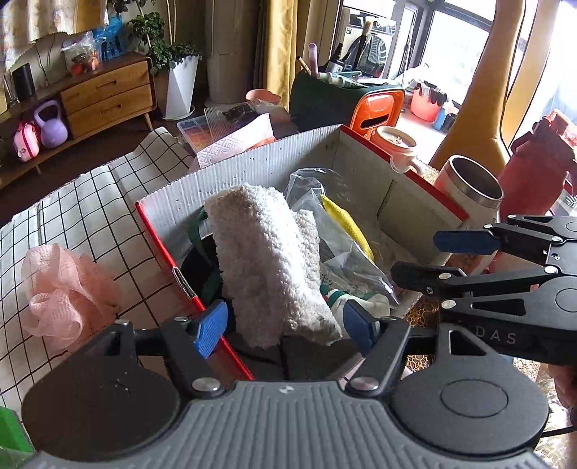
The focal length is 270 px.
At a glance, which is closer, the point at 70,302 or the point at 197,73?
the point at 70,302

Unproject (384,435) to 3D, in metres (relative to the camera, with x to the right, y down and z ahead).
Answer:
(0.019, 0.038, 0.040)

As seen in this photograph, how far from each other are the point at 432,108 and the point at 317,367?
96.77 inches

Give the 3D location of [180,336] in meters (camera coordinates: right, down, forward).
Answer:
(-0.035, 0.033, 0.082)

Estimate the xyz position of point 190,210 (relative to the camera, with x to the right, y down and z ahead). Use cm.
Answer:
(-9.6, -2.9, 25.8)

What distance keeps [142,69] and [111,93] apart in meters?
0.201

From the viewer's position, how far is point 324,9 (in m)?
1.047

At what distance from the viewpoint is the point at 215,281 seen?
0.230 meters

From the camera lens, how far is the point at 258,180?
301 millimetres

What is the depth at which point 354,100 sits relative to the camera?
34.6 cm

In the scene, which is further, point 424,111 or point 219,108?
point 424,111

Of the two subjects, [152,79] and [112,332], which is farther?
[152,79]

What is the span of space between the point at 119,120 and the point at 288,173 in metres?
1.335

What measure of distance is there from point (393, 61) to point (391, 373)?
2571 millimetres

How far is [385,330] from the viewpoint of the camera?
95 millimetres

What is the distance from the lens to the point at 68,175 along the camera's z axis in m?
1.053

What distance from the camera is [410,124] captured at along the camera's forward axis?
1925 mm

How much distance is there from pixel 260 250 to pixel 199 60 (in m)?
1.666

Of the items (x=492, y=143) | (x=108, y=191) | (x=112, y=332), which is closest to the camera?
(x=112, y=332)

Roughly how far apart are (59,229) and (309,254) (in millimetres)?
372

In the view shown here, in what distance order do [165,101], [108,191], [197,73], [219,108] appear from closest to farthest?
[108,191] < [219,108] < [165,101] < [197,73]

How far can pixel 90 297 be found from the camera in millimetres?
186

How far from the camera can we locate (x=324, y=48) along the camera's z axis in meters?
1.232
